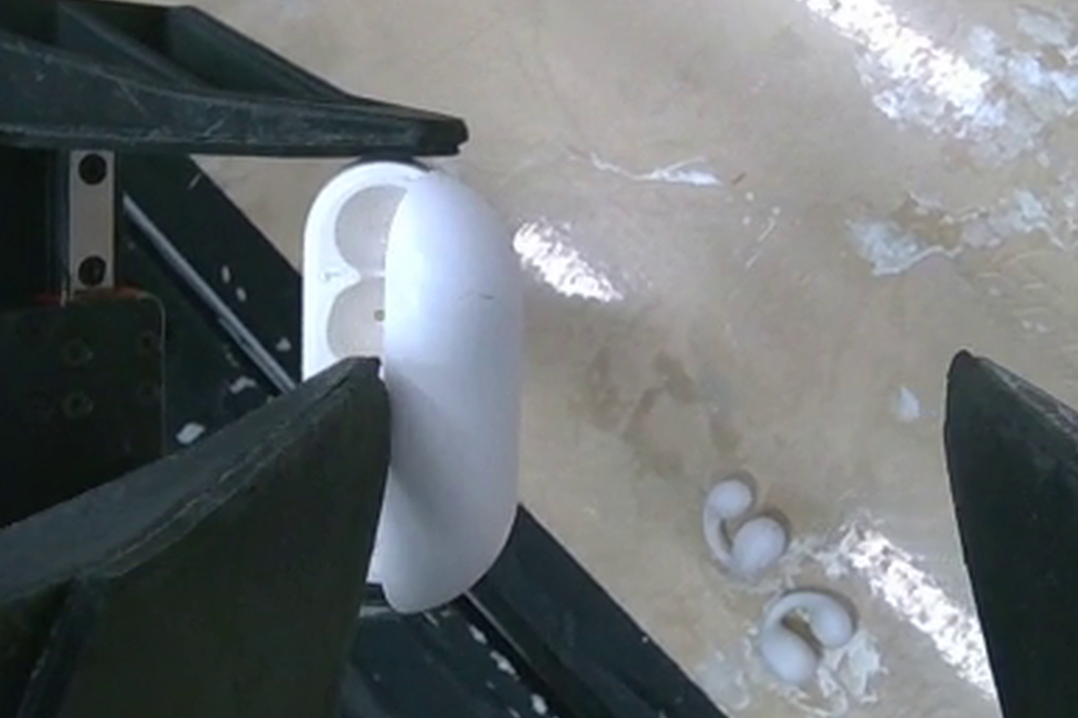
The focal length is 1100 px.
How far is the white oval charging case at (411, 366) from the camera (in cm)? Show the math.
True size: about 6.6 cm
Edges: (411, 166), (411, 610)
Apparent size = 610 - 166 = 444 px
Distance = focal length * true size / apparent size = 1100 * 6.6 / 444 = 16.4 cm
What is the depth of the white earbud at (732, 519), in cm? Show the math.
True size: about 2.9 cm
Edges: (710, 489), (768, 567)
Apparent size = sqrt((768 - 710)^2 + (567 - 489)^2) = 97 px
Distance = focal length * true size / apparent size = 1100 * 2.9 / 97 = 32.9 cm
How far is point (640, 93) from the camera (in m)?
0.37
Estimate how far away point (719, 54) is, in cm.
35.7
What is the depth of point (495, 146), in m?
0.38
